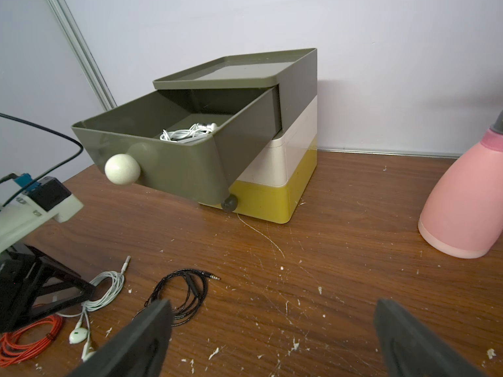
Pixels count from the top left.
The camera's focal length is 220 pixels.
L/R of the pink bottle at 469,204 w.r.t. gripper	right
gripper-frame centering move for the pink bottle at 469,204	0.235 m to the right, then 0.041 m down
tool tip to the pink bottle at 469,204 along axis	0.160 m
